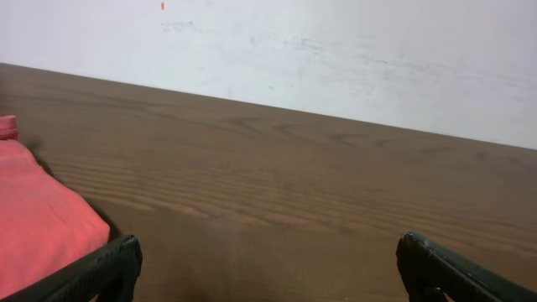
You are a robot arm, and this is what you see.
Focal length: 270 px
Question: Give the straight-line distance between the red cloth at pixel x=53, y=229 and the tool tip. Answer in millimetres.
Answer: The Euclidean distance from the gripper fingertips to the red cloth at pixel x=53, y=229 is 210 mm.

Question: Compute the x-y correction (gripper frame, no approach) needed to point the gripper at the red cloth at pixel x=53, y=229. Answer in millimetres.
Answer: To center the red cloth at pixel x=53, y=229 on the tool axis, the gripper moves 172 mm to the left and 77 mm down.

